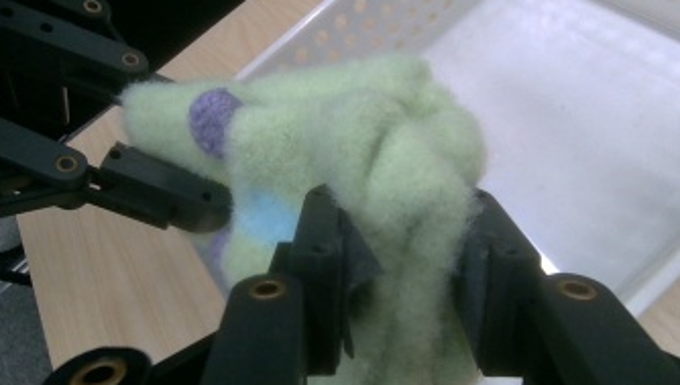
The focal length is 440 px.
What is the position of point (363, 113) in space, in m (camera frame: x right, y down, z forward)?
(0.005, -0.015, 0.085)

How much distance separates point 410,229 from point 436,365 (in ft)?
0.10

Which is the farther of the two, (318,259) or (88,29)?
(88,29)

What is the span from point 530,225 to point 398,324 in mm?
182

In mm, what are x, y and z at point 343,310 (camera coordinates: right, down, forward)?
(1, 21, 77)

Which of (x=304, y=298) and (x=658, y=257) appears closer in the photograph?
(x=304, y=298)

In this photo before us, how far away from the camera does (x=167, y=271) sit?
1.014 feet

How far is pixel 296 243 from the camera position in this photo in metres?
0.07

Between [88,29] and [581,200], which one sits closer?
[88,29]

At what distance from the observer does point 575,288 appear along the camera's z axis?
69 millimetres

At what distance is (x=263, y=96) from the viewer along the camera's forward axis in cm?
10.0

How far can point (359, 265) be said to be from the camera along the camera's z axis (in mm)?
85

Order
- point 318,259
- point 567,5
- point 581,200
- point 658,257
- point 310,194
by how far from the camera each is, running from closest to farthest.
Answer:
point 318,259, point 310,194, point 658,257, point 581,200, point 567,5

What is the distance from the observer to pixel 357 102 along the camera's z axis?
0.09 meters

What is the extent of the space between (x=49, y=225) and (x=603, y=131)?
0.41 m

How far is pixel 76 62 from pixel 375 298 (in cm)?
12.1

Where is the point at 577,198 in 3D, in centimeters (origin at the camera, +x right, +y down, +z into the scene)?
(13.1, 0.3, 23.9)

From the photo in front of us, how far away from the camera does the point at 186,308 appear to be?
0.29 metres

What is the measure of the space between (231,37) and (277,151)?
1.104ft

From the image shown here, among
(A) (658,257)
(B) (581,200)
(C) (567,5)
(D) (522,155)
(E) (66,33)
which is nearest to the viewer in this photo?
(E) (66,33)

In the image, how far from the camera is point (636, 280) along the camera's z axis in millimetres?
211

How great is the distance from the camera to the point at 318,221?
8.1 centimetres

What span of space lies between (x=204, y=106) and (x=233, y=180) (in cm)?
1.7
